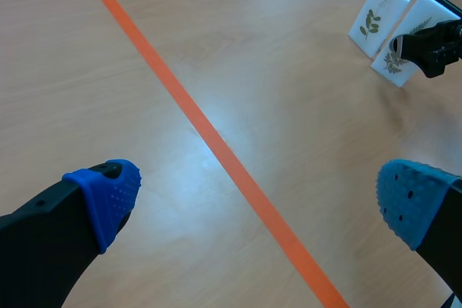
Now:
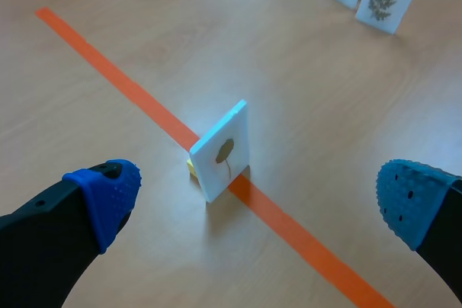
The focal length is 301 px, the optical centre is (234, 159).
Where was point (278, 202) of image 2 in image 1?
[274, 203]
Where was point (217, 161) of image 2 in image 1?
moved
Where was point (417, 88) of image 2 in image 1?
[409, 138]
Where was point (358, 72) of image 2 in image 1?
[364, 112]
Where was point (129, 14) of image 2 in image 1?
[177, 10]
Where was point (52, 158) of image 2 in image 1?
[86, 117]
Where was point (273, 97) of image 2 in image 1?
[287, 115]
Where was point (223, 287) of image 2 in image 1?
[213, 261]
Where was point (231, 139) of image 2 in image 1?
moved
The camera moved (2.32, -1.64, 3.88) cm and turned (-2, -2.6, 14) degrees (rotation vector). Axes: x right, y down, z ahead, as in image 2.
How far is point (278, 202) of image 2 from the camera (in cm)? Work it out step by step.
Same point in image 1: (274, 203)
Lens distortion: small
With the camera's turn undone = (274, 203) rotated by (2, 2.6, -14) degrees = (296, 180)
Parallax in y = 180 - 202 = -22 px
Pixels from centre = 180 - 159 = 21 px
Depth = (focal length * move down - pixels from centre * move ahead) / parallax = (301 * (-1.64) - 21 * 3.88) / (-22) = (-493.64 - 81.48) / (-22) = -575.12 / (-22) = 26.1 cm
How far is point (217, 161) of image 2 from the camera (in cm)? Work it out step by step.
Same point in image 1: it moved, so can't triangulate
Depth ~ 23.1 cm
